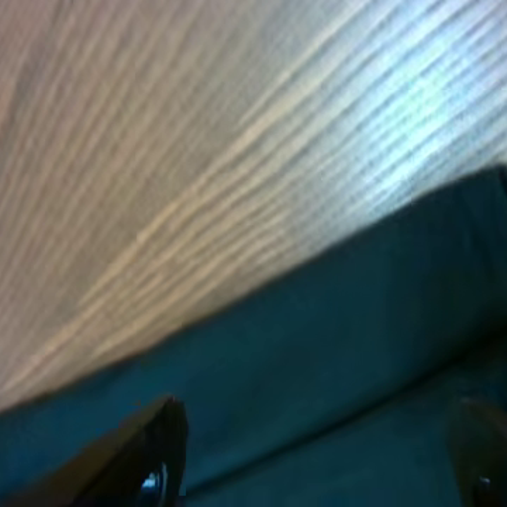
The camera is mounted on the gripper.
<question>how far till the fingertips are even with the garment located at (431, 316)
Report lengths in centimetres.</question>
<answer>About 11.0 cm.</answer>
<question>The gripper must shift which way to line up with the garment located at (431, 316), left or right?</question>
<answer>Right.</answer>
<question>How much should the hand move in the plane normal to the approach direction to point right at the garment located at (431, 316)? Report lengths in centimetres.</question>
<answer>Right: 5.3 cm, then down: 4.5 cm.</answer>
